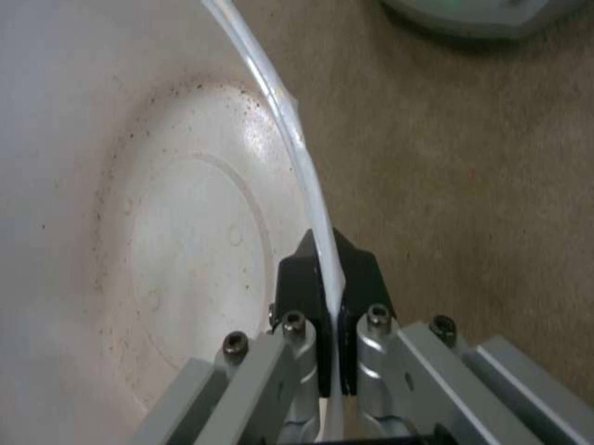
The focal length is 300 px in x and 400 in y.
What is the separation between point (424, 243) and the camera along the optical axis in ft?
2.329

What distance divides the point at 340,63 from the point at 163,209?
651mm

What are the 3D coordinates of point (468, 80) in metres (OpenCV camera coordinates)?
(0.360, -0.225, 0.632)

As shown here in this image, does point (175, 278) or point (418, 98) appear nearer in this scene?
point (175, 278)

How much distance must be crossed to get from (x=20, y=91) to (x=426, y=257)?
28.44 inches

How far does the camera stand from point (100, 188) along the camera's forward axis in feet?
0.694

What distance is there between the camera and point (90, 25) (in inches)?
6.59

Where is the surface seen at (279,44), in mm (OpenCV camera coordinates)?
(-49, -367, 824)

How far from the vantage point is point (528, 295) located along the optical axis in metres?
0.618

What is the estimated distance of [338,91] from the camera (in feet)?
2.511

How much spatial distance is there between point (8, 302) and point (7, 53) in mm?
113

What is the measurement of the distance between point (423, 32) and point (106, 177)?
0.676 m

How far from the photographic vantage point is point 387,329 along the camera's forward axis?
3.51 inches

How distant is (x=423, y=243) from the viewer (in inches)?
28.01

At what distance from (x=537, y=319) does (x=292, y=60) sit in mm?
723

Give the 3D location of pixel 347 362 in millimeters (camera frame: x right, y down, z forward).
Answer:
(16, 34, 98)

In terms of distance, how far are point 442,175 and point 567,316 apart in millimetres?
314

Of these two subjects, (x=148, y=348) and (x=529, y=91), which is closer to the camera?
(x=148, y=348)

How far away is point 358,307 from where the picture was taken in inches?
3.82

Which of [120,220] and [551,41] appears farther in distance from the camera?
[551,41]

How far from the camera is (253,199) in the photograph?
0.607 feet
